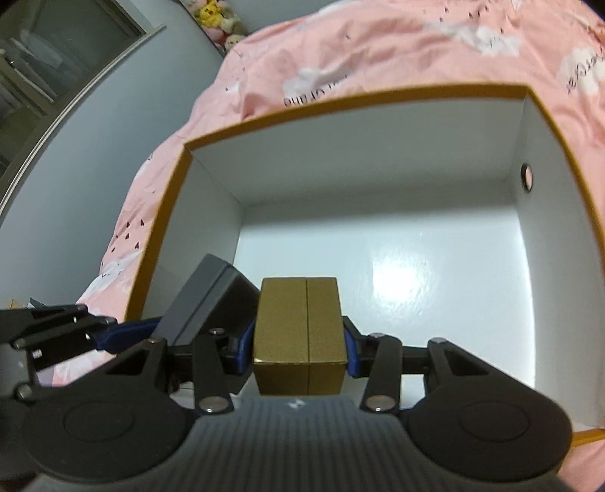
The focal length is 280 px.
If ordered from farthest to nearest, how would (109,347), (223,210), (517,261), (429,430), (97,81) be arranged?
1. (97,81)
2. (223,210)
3. (517,261)
4. (109,347)
5. (429,430)

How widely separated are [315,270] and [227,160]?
0.134m

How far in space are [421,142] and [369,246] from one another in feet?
0.338

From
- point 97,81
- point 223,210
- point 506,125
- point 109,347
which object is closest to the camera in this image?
point 109,347

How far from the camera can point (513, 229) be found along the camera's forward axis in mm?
197

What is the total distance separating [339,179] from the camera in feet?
0.857

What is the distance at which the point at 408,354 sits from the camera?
0.086 m

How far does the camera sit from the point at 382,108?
0.585 ft

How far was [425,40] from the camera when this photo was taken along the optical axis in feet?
1.206

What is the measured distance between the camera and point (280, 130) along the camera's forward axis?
8.34 inches

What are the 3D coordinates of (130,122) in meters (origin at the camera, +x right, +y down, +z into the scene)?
(-0.917, -0.718, 1.227)

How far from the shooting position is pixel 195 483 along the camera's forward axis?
3.3 centimetres

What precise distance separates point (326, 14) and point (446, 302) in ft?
3.073

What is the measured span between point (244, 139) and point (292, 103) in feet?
1.021

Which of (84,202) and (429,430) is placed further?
(84,202)

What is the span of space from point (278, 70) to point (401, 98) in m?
0.397

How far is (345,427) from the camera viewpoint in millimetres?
47

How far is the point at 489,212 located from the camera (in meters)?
0.212

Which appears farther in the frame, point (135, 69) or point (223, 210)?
point (135, 69)

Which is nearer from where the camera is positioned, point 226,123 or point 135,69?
point 226,123

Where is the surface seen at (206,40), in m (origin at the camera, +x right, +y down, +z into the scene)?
(-0.673, -1.571, 1.558)

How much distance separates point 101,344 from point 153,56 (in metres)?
1.857

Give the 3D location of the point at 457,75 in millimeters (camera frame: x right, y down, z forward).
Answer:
(239, -267, 312)
